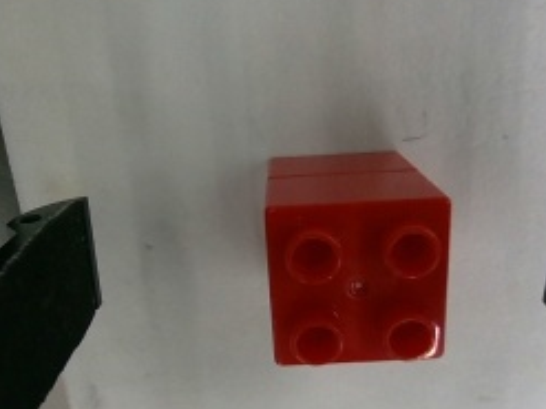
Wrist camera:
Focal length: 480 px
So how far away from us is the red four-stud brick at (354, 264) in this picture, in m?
0.083 m from the camera.

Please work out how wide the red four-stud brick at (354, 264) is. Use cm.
3.0 cm

